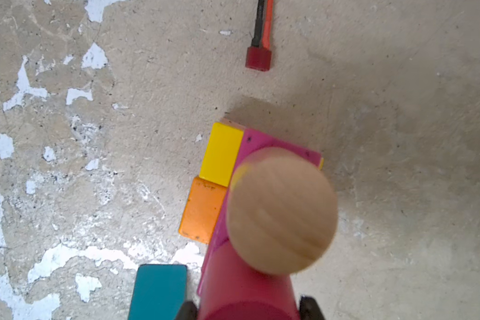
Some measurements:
The width across the tan cylinder works out to 2.9 cm.
The 3D distance between the teal block at (x=161, y=281) and the tan cylinder at (x=281, y=193) comes to 13.3 cm.
From the look of it, the teal block at (x=161, y=281) is 18.2 cm from the camera.
